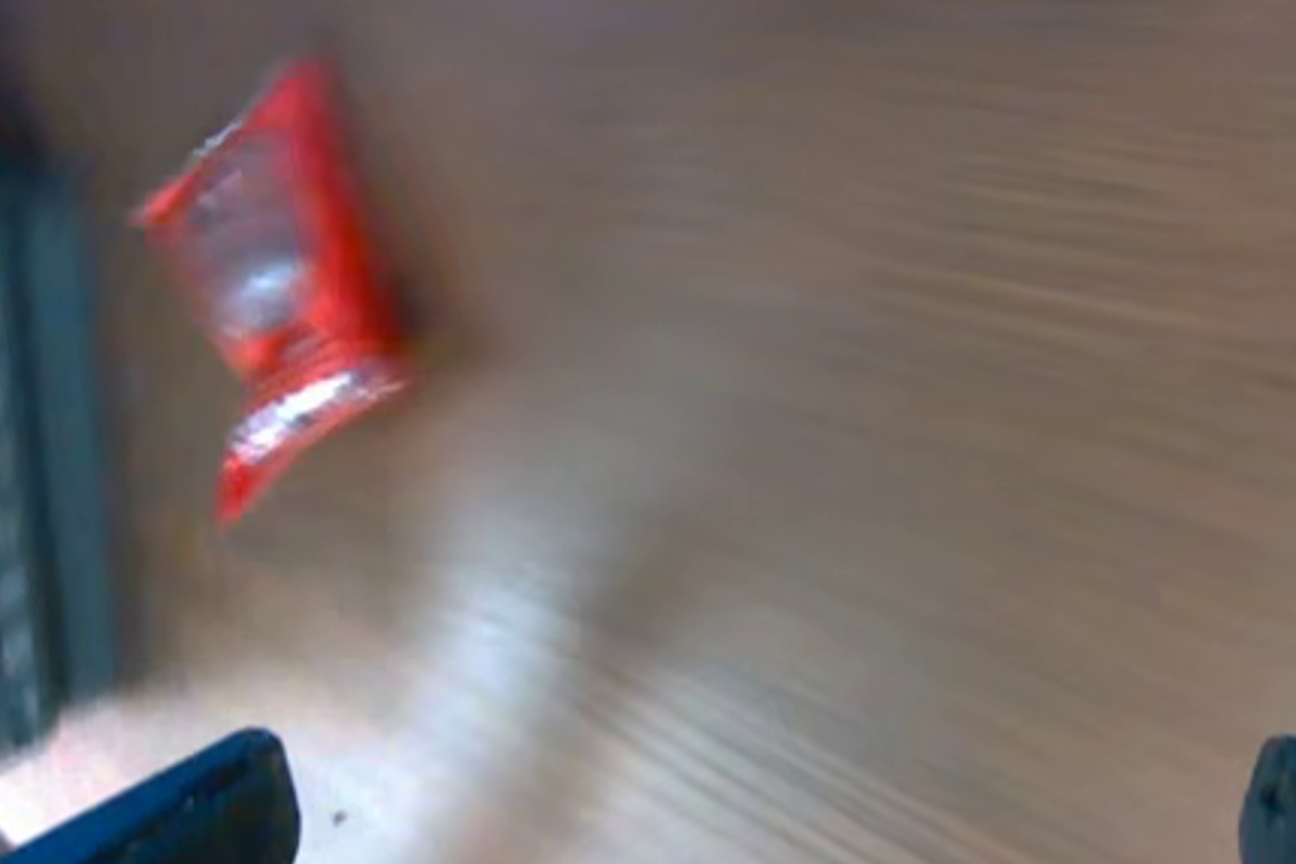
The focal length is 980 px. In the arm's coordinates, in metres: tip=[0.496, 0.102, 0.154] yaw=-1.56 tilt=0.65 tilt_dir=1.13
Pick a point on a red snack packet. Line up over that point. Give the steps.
Red snack packet: pixel (252, 222)
Spot straight below the gripper: (1158, 488)
Offset right in the picture ~ -0.327 m
Offset up in the picture ~ 0.066 m
Picture right, in the arm's axes = (cos(yaw), sin(yaw)) = (cos(-1.56), sin(-1.56)) = (0.011, -1.000)
Picture up, in the arm's axes = (-sin(yaw), cos(yaw)) = (1.000, 0.011)
Move = offset right * picture right + offset up * picture up = -0.327 * (0.011, -1.000) + 0.066 * (1.000, 0.011) = (0.062, 0.328) m
Goal = tip + move = (0.496, 0.102) + (0.062, 0.328) = (0.558, 0.430) m
Distance to move = sqrt(0.062**2 + 0.328**2) = 0.334 m
Lined up already (within 0.02 m)? 0.334 >= 0.02, so no
